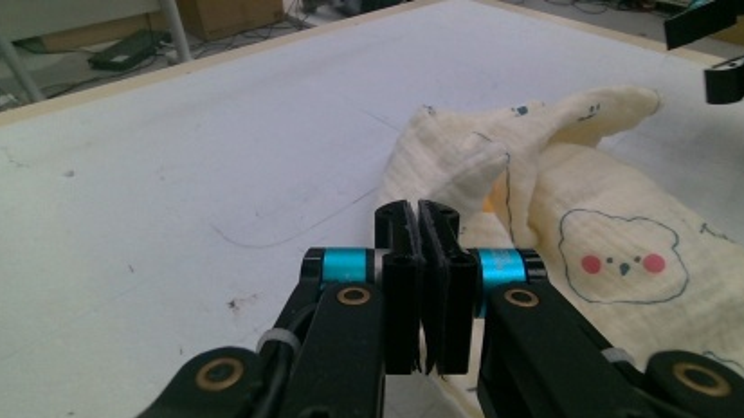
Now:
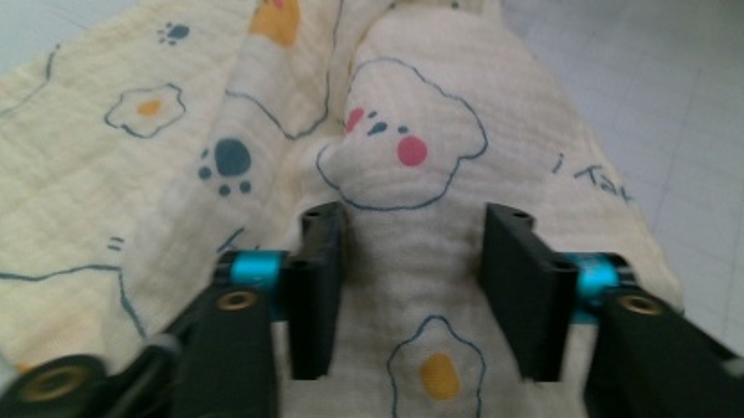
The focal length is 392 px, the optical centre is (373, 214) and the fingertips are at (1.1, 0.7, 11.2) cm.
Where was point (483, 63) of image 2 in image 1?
[615, 182]
